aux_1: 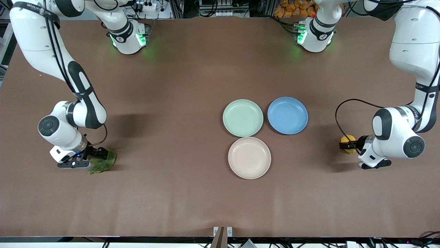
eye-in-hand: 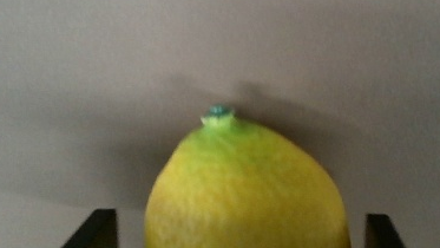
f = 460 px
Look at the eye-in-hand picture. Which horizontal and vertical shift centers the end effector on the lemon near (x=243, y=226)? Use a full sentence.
The lateral and vertical move bringing the gripper in line with the lemon near (x=243, y=226) is 0.2 inches to the right and 1.1 inches up.
